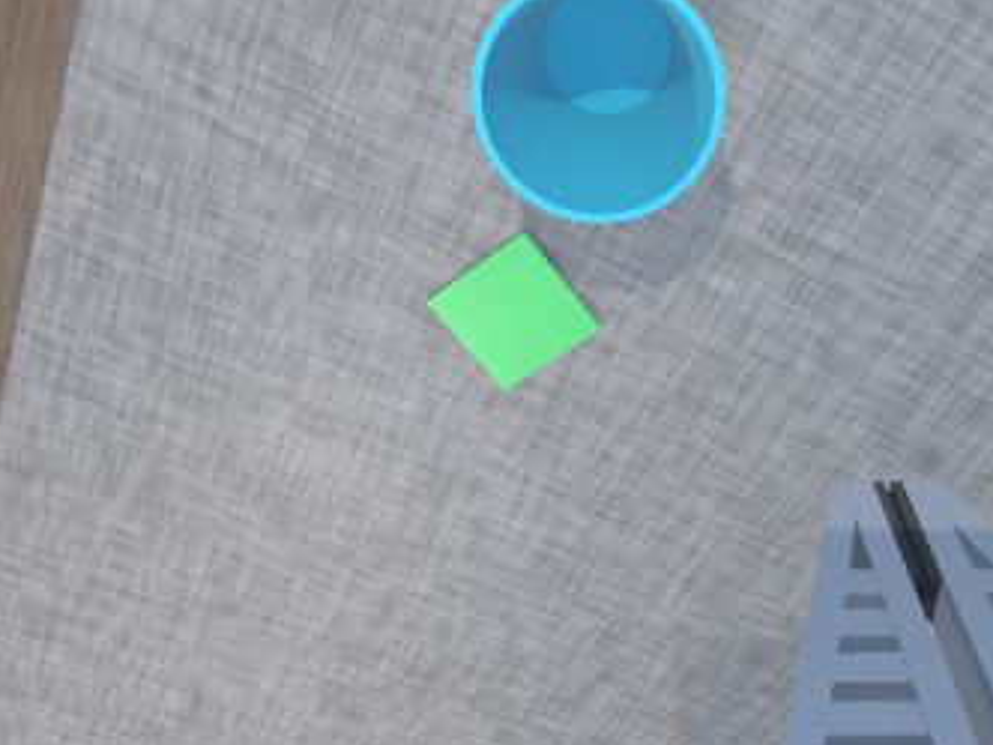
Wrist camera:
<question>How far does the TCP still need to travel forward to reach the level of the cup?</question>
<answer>About 29.3 cm.</answer>
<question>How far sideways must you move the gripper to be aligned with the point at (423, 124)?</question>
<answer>Left by 10.8 cm.</answer>
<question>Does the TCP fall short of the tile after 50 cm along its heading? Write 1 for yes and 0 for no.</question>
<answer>0</answer>
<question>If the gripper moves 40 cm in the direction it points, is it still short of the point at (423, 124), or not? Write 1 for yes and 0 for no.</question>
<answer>0</answer>
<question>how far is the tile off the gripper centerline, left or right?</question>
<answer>Left by 7.5 cm.</answer>
